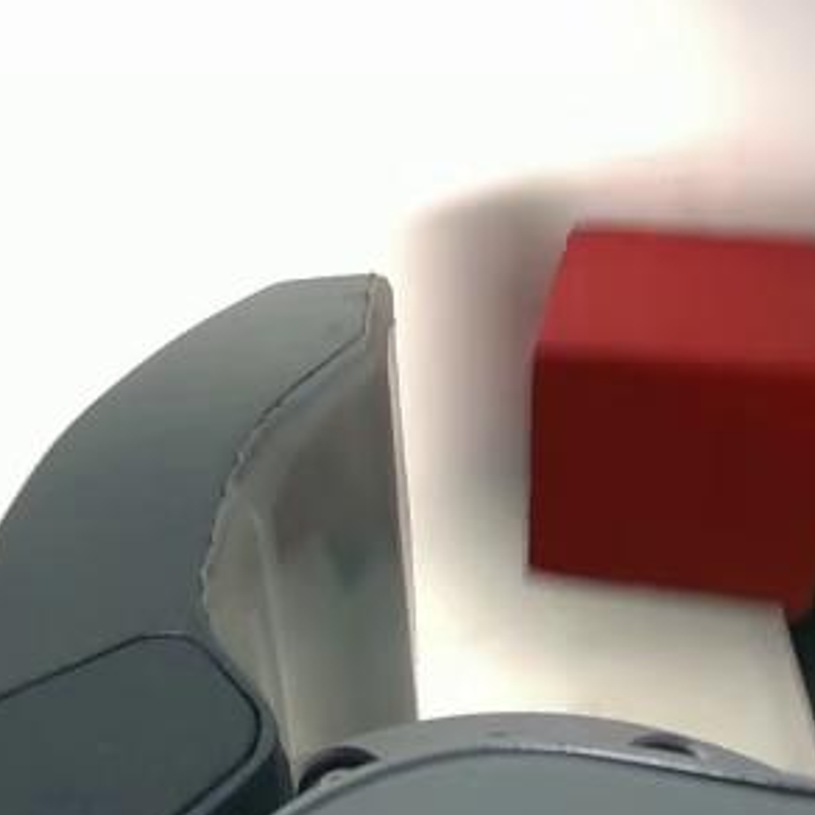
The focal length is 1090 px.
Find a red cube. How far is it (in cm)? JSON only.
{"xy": [696, 372], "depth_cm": 13.4}
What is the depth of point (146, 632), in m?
0.08
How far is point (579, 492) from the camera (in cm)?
14.7
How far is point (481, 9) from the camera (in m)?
0.16
